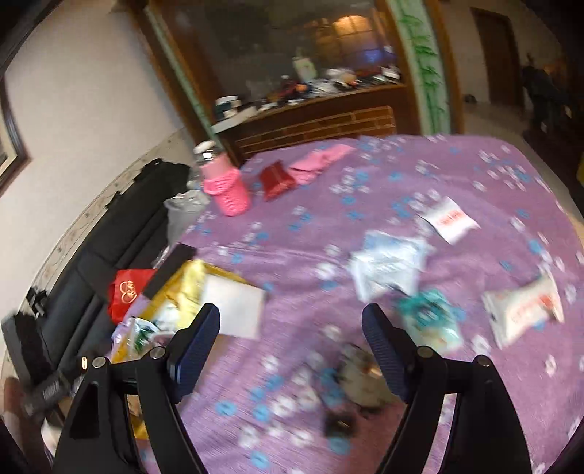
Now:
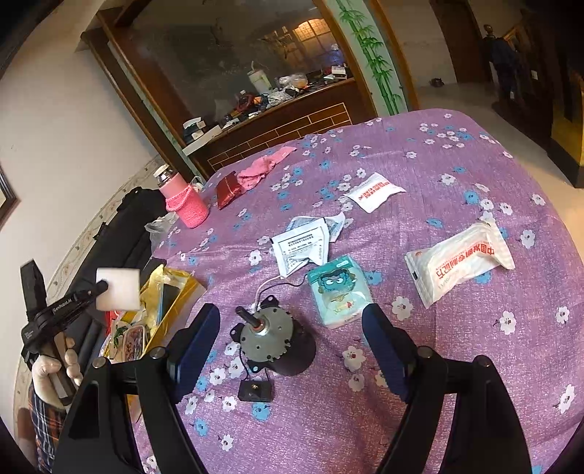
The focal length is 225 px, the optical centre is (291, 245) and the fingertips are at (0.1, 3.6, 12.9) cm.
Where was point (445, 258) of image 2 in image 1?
[519, 305]
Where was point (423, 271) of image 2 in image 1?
[501, 315]
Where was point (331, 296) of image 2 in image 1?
[424, 330]
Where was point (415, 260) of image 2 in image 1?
[494, 303]
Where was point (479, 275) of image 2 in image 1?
[537, 322]
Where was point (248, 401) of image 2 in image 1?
[326, 436]
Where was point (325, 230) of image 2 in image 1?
[414, 257]
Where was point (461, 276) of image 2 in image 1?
[526, 322]
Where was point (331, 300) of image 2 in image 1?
[424, 335]
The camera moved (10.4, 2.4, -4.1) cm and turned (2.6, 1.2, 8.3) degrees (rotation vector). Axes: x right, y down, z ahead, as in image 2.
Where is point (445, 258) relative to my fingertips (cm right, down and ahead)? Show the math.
Match in image 1: (519, 305)
Lens distortion: too large to triangulate
Depth by eye ≈ 17.8 cm
Right of the camera ≈ 14.8 cm
Down from the camera ≈ 1.2 cm
Offset = (right, down, depth) − fingertips = (14.8, 1.2, 17.8) − (0.1, 3.6, 12.9) = (14.7, -2.4, 4.9) cm
Would the fingertips close on that exact spot? no
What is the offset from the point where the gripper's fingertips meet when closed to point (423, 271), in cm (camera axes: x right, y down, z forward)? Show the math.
Match in image 1: (501, 315)
Lens distortion: too large to triangulate
Depth by eye ≈ 19.0 cm
Right of the camera ≈ 12.9 cm
Down from the camera ≈ 2.6 cm
Offset = (right, down, depth) − fingertips = (12.9, 2.6, 19.0) − (0.1, 3.6, 12.9) = (12.8, -1.0, 6.1) cm
Would the fingertips close on that exact spot? no
